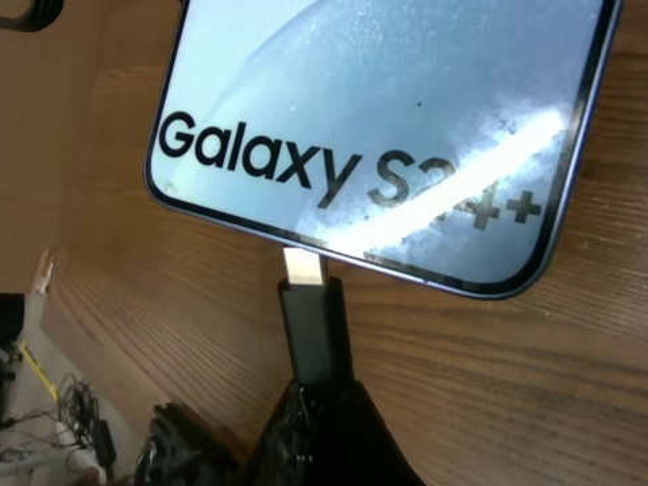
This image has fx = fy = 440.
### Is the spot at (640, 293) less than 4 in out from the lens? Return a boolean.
False

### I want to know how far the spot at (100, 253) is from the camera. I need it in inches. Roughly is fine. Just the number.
25

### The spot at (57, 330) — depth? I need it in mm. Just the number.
698

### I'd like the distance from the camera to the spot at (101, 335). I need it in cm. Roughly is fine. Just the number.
60

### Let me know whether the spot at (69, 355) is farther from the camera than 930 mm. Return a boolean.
False

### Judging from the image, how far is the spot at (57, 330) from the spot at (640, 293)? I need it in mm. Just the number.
762

